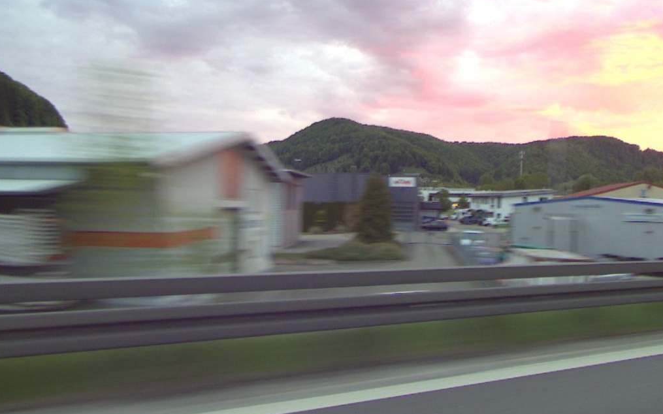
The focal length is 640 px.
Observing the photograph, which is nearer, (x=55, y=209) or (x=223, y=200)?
(x=55, y=209)

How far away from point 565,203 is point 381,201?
20734 millimetres

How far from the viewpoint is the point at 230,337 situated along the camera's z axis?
18.5 ft

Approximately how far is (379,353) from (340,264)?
45.7 metres

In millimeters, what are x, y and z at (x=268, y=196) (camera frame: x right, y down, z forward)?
(-4404, -664, 44433)

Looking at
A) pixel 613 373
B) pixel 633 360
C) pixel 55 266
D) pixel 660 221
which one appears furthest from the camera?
pixel 660 221

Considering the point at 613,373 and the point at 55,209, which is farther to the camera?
the point at 55,209

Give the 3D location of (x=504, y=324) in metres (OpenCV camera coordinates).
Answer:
(2.13, 1.39, 8.00)

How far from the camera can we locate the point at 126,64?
8.88 m

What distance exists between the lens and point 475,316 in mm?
7342

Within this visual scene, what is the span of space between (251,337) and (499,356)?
121 inches

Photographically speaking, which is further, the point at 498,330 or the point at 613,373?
the point at 498,330

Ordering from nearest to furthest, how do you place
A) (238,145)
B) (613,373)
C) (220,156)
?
(613,373) < (220,156) < (238,145)

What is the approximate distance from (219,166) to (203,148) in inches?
229

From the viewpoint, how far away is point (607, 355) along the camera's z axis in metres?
7.50

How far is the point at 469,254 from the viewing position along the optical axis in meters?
50.6

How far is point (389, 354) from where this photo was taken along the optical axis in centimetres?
681

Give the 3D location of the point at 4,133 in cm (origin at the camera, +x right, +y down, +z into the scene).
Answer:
(-1897, -409, 3648)

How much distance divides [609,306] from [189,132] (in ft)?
97.6

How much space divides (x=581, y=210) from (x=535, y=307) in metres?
48.4

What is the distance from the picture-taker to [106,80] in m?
8.81

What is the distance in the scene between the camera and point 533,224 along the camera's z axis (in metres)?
56.9

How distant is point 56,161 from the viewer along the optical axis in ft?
75.6
